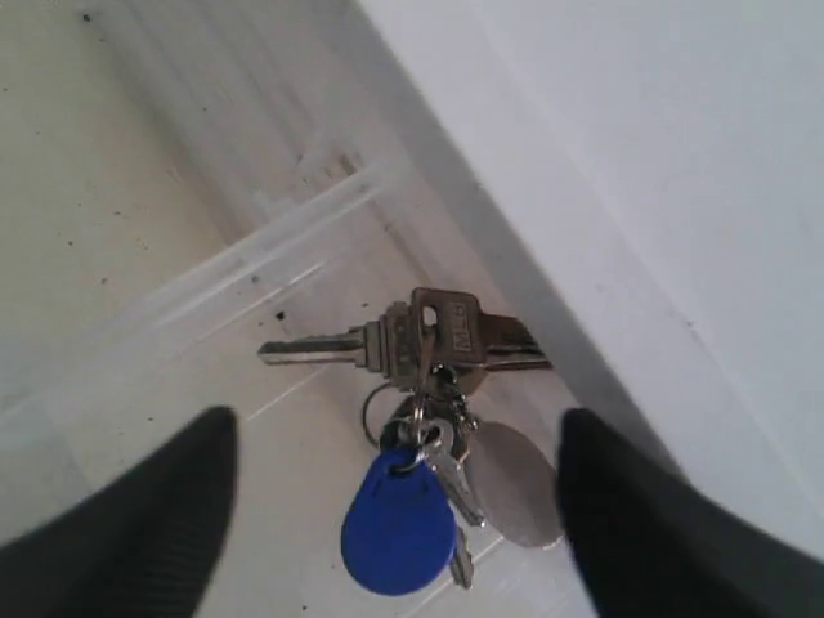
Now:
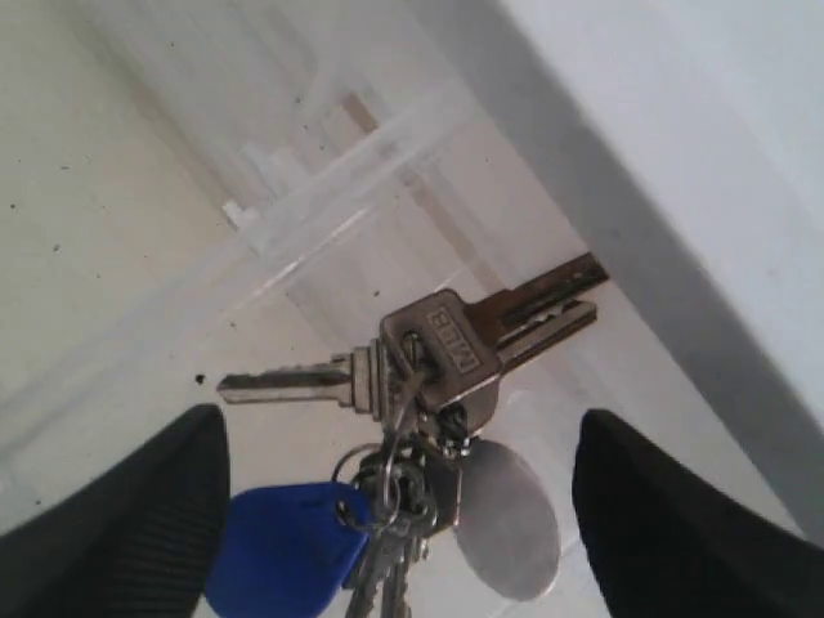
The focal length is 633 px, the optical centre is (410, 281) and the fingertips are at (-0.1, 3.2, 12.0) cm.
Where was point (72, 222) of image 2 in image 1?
[118, 257]
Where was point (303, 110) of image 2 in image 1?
[303, 164]
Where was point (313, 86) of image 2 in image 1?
[312, 144]
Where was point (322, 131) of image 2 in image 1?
[317, 183]
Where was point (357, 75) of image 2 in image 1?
[348, 138]
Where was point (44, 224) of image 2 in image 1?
[93, 258]
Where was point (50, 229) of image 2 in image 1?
[98, 263]
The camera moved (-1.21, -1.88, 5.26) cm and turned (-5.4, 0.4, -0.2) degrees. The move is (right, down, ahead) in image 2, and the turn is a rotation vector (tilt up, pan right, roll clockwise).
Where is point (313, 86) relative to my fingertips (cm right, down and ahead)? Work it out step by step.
Match in image 1: (312, 144)
Lens distortion: small
Without the rotation = (312, 144) rotated by (5.4, -0.4, 0.2) degrees = (306, 79)
Shift in x = 306 - 313 = -7 px, too small to triangulate
Estimated depth ≈ 30.5 cm
Right of the camera = (x - centre x) * depth / focal length = (313 - 410) * 30.5 / 633 = -4.7 cm
Down from the camera = (y - centre y) * depth / focal length = (86 - 281) * 30.5 / 633 = -9.4 cm
Offset = (right, down, depth) - fingertips = (-4.7, -9.4, 30.5) - (-0.1, 3.2, 12.0) = (-4.6, -12.6, 18.5) cm
Is that point where the fingertips would close? no
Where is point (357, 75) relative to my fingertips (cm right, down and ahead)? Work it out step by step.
Match in image 1: (348, 138)
Lens distortion: small, but there's too little parallax to triangulate reliably
Estimated depth ≈ 31.3 cm
Right of the camera = (x - centre x) * depth / focal length = (357 - 410) * 31.3 / 633 = -2.6 cm
Down from the camera = (y - centre y) * depth / focal length = (75 - 281) * 31.3 / 633 = -10.2 cm
Offset = (right, down, depth) - fingertips = (-2.6, -10.2, 31.3) - (-0.1, 3.2, 12.0) = (-2.5, -13.4, 19.3) cm
Is that point where the fingertips would close? no
